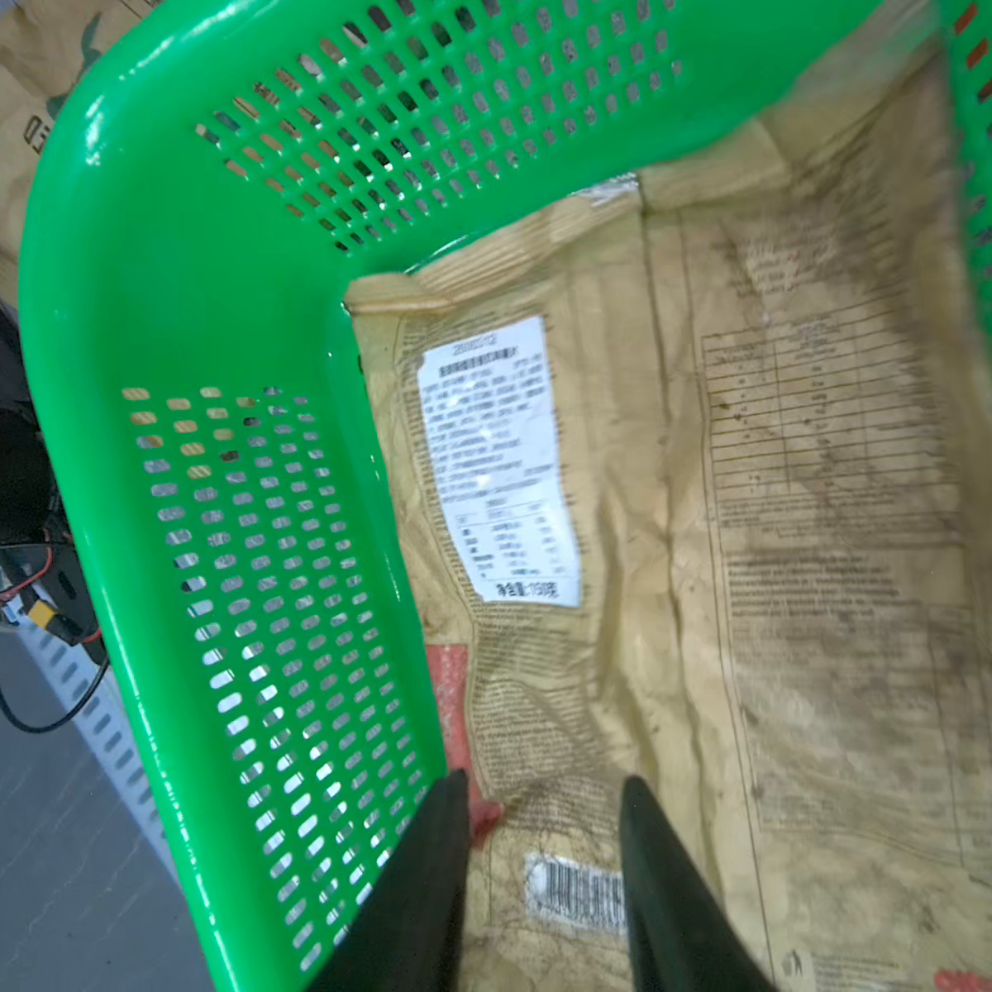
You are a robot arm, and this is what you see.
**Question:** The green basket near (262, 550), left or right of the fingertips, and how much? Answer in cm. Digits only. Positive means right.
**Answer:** -9.8

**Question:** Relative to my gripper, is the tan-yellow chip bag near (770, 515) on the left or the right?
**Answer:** right

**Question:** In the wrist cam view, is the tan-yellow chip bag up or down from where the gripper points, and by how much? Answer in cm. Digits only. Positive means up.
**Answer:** 0.5

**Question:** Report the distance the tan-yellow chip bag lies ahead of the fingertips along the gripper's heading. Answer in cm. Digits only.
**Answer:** 8.6

